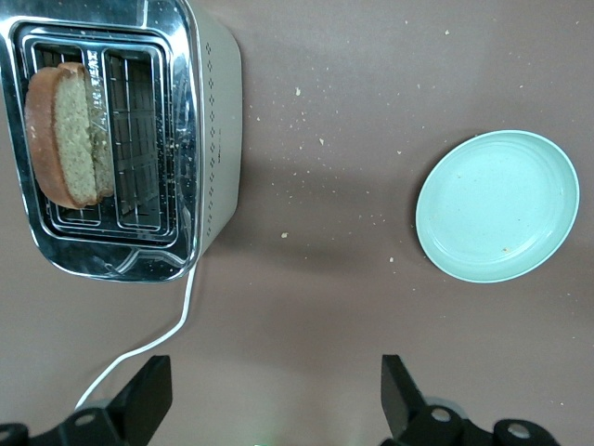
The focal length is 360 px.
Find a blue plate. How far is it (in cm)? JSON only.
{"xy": [497, 204], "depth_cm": 46.1}
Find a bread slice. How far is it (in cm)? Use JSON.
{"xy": [62, 150], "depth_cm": 24.4}
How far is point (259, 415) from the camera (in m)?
0.601
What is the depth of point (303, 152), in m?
0.454
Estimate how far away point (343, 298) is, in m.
0.520
